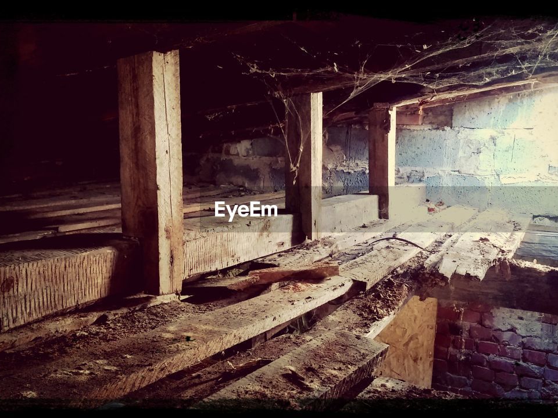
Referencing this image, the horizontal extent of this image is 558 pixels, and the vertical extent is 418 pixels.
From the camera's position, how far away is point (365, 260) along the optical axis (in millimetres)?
2724

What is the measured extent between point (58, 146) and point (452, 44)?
3.72m

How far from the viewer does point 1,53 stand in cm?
223

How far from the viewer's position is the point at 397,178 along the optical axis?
5565 millimetres

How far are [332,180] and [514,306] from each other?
9.31 ft

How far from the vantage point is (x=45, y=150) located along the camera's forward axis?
422cm

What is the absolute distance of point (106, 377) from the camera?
4.11 ft

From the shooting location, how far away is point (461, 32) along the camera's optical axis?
195 cm

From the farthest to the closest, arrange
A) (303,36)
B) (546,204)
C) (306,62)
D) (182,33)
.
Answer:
(546,204) → (306,62) → (303,36) → (182,33)

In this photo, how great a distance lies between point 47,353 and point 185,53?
5.49 ft

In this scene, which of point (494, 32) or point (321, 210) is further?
point (321, 210)

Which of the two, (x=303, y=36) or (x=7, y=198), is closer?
(x=303, y=36)

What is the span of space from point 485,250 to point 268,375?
2468mm

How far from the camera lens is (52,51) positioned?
215 centimetres

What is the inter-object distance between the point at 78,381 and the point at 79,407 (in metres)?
0.11

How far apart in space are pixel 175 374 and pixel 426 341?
3386 mm

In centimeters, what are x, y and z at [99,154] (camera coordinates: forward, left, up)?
(496, 208, 63)

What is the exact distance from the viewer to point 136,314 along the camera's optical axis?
1.78m

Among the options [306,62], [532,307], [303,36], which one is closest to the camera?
[303,36]

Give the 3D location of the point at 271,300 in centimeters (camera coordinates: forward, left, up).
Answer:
(193, 3, -43)

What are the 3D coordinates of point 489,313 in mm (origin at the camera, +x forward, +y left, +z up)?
(3892, -2075, -1031)

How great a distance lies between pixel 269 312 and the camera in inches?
69.2

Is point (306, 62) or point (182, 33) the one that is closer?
point (182, 33)
